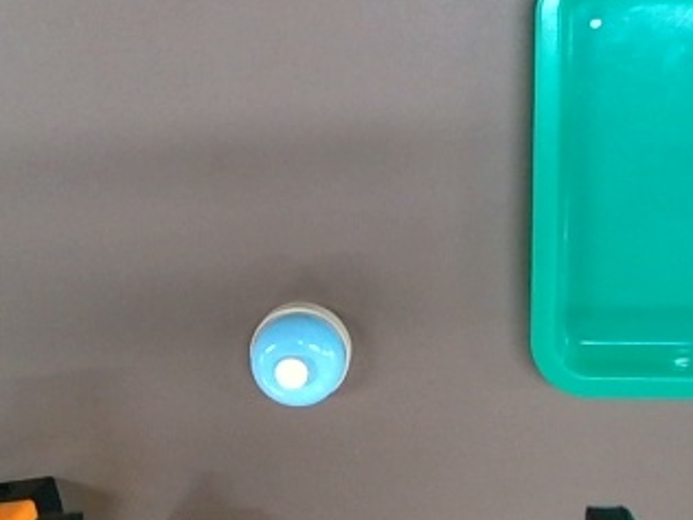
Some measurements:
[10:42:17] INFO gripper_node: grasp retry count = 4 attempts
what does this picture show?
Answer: a view of a plain brownish surface with a small round blue and white object and part of a green tray.
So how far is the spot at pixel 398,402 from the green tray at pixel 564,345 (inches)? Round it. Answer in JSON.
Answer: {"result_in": 5}
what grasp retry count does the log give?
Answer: 4 attempts
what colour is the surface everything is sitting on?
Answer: it's a greyish brown.
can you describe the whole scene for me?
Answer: a round, shiny light blue object with a white spot on top and a pale rim sits on a plain greyish-brown surface. part of a glossy green tray comes in from the right. at the bottom edge there are dark pieces in both corners, the left one with some orange on it, probably parts of the gripper.
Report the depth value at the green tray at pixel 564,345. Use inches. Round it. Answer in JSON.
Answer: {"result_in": 20}
